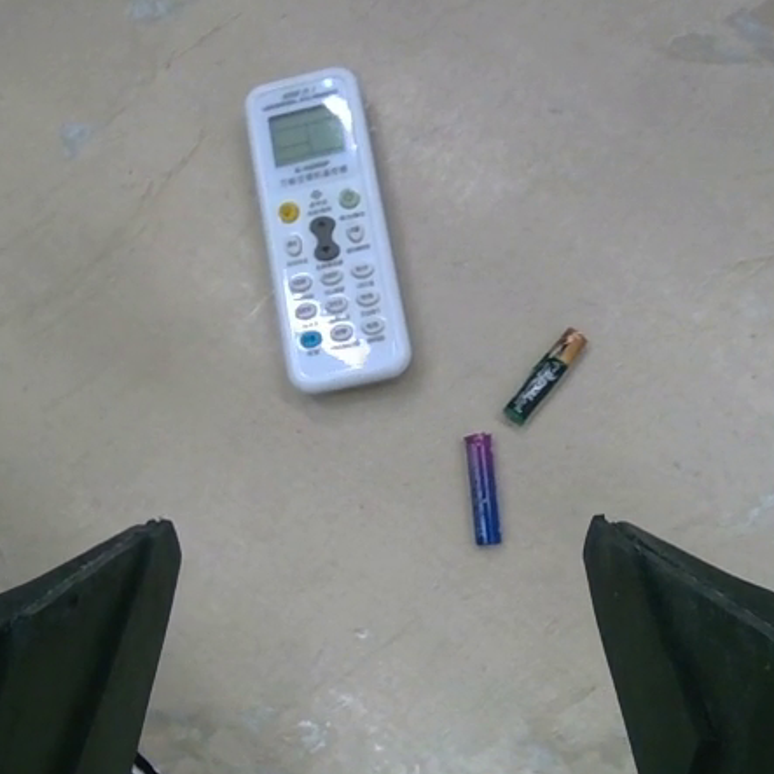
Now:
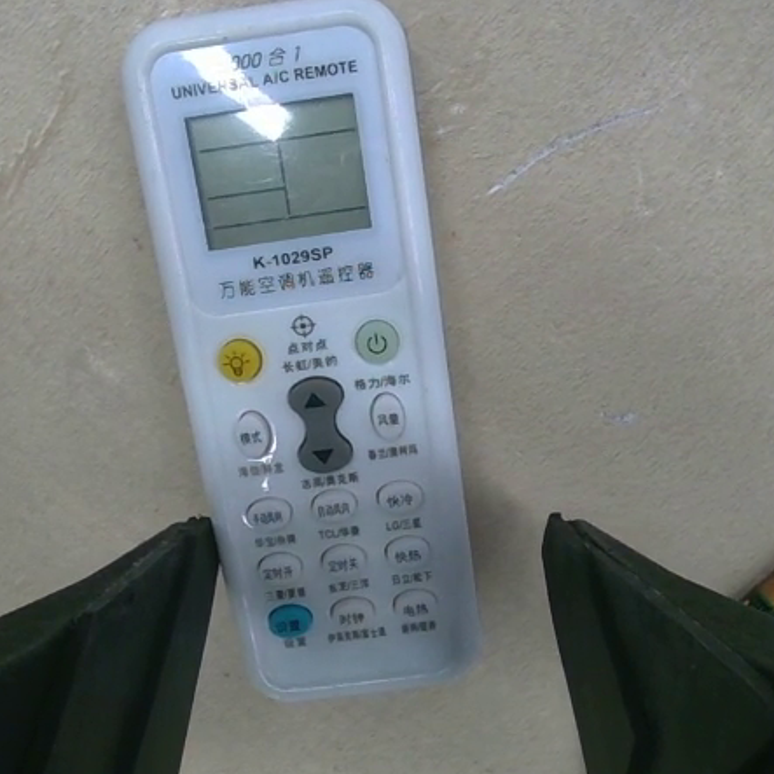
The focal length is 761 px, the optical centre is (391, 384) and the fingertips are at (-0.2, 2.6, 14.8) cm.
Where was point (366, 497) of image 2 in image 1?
[346, 271]
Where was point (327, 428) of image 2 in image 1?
[327, 238]
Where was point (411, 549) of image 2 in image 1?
[367, 296]
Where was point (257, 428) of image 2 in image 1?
[296, 242]
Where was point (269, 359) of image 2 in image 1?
[301, 211]
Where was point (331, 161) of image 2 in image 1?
[328, 130]
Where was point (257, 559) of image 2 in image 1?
[295, 308]
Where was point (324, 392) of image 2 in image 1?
[325, 221]
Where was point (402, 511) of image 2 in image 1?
[364, 276]
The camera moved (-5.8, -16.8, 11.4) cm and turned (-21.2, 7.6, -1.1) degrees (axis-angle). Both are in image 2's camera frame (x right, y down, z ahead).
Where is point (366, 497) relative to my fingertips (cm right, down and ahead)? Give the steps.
In image 1: (346, 271)
Lens distortion: small
With the camera's turn undone = (346, 271) rotated by (21.2, -7.6, 1.1) degrees = (234, -57)
Parallax in y = -57 - 497 = -554 px
Pixels from centre = -57 - 384 = -441 px
Depth = (focal length · move down - pixels from centre · move ahead) / parallax = (761 · (-16.8) - (-441) · 11.4) / (-554) = (-12784.8 - (-5027.4)) / (-554) = -7757.4 / (-554) = 14.0 cm
Right of the camera = (x - centre x) · depth / focal length = (366 - 391) · 14.0 / 761 = -0.5 cm
Down from the camera = (y - centre y) · depth / focal length = (497 - 384) · 14.0 / 761 = 2.1 cm
From the fingertips = (right, down, depth) - fingertips = (-0.5, 2.1, 14.0) - (-0.2, 2.6, 14.8) = (-0.3, -0.5, -0.8) cm
Between the fingers? yes
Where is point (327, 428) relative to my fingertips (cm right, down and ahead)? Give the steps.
In image 1: (327, 238)
Lens distortion: small
With the camera's turn undone = (327, 238) rotated by (21.2, -7.6, 1.1) degrees = (210, -103)
Parallax in y = -103 - 428 = -531 px
Pixels from centre = -103 - 384 = -487 px
Depth = (focal length · move down - pixels from centre · move ahead) / parallax = (761 · (-16.8) - (-487) · 11.4) / (-531) = (-12784.8 - (-5551.8)) / (-531) = -7233 / (-531) = 13.6 cm
Right of the camera = (x - centre x) · depth / focal length = (327 - 391) · 13.6 / 761 = -1.1 cm
Down from the camera = (y - centre y) · depth / focal length = (428 - 384) · 13.6 / 761 = 0.8 cm
From the fingertips = (right, down, depth) - fingertips = (-1.1, 0.8, 13.6) - (-0.2, 2.6, 14.8) = (-0.9, -1.8, -1.2) cm
Between the fingers? no
